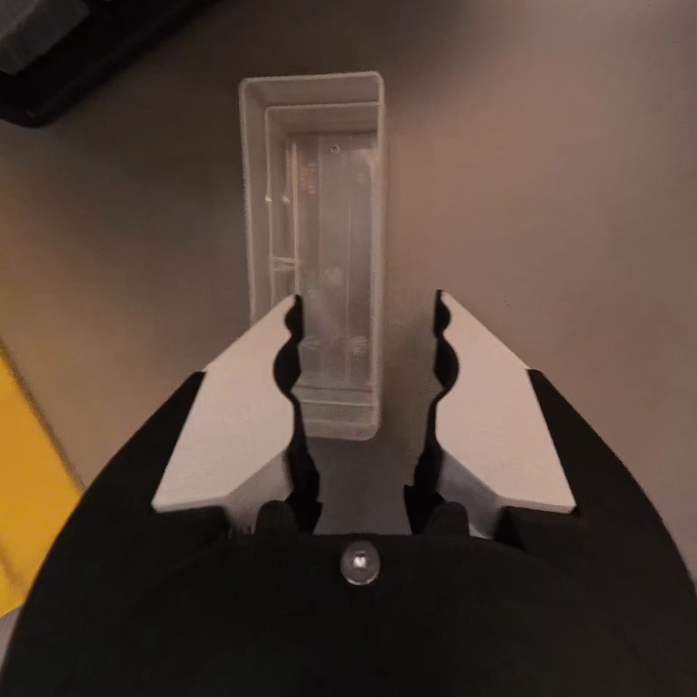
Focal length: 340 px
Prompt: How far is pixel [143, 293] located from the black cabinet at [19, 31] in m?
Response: Approximately 0.12 m.

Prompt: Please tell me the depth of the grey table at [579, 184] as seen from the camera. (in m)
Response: Approximately 0.14 m.

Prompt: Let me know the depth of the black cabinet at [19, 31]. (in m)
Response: Approximately 0.15 m.

